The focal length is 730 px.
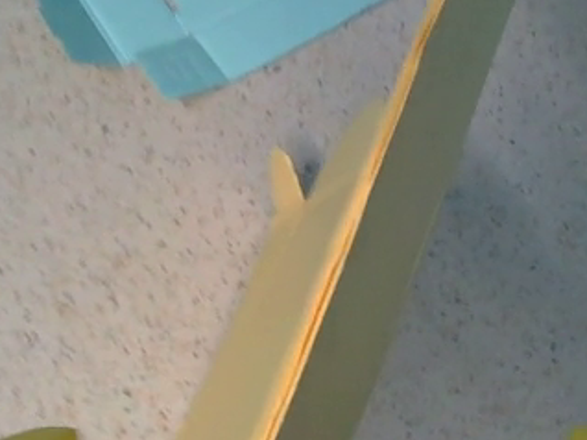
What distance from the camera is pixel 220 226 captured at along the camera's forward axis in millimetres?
394

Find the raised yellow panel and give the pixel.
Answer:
(383, 222)

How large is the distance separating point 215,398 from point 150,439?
0.145 ft

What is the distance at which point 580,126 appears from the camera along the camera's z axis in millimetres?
442

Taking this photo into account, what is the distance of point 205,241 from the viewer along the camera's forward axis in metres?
0.390

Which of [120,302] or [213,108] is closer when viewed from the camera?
[120,302]

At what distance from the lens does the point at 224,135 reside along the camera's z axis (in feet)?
1.344

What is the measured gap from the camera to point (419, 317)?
394mm

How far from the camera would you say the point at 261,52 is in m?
0.427

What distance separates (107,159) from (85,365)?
0.360 feet

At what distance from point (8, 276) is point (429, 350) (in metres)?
0.222

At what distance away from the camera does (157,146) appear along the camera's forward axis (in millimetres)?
403

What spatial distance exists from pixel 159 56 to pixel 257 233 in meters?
0.117

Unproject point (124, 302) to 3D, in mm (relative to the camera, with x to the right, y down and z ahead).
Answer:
(-87, 42, 375)

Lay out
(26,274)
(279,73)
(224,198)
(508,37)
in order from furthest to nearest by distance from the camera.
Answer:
1. (508,37)
2. (279,73)
3. (224,198)
4. (26,274)

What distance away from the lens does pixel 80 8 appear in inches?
16.50

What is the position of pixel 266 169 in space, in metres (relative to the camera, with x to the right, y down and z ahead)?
(-0.015, -0.029, 0.407)

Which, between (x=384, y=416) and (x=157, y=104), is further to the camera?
(x=157, y=104)
